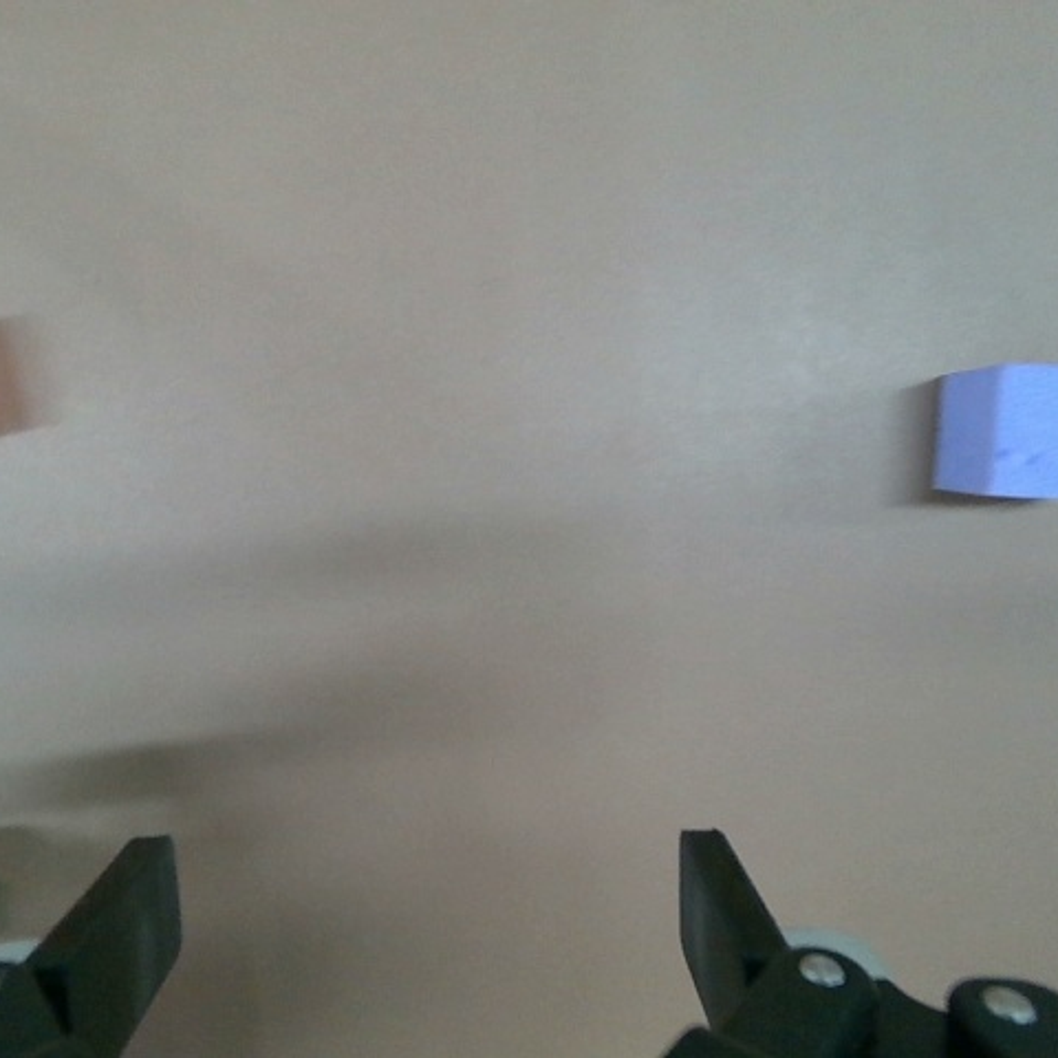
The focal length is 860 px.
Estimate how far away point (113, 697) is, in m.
0.492
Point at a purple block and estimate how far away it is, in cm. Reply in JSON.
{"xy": [1028, 430], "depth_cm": 37.4}
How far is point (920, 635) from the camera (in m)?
0.447
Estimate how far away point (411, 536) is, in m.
0.467
